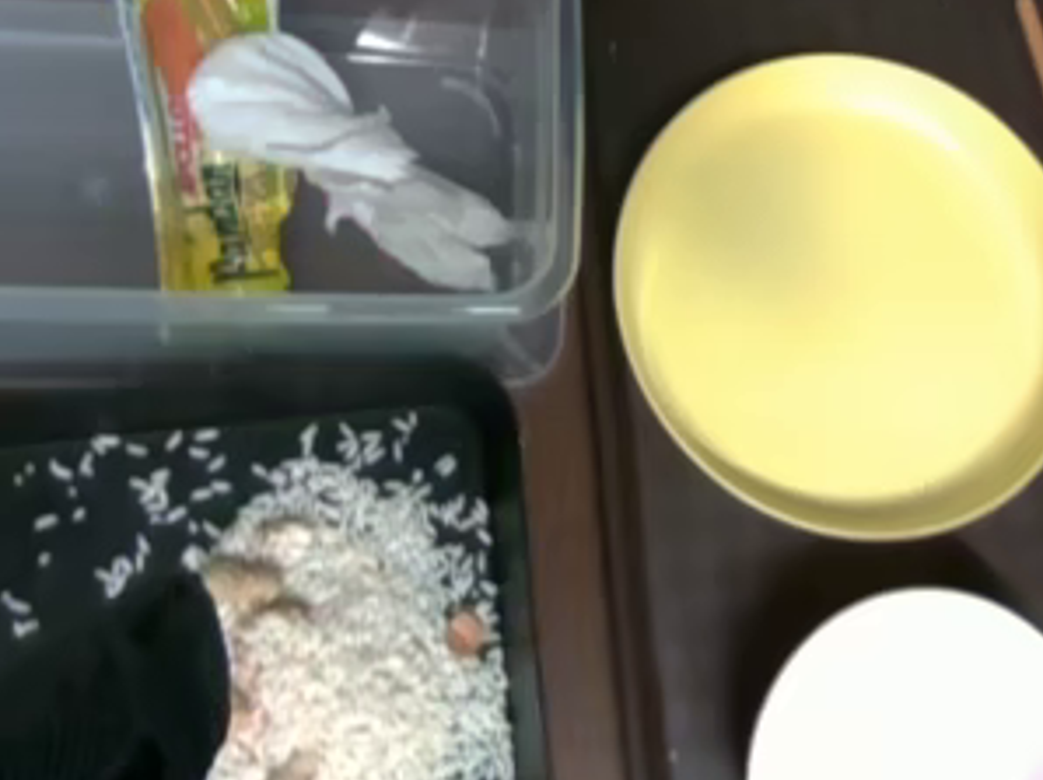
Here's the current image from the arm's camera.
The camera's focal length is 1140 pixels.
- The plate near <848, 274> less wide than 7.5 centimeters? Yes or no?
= no
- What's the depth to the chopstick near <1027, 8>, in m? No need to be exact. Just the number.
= 0.49
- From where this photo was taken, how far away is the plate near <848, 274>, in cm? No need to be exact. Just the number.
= 44
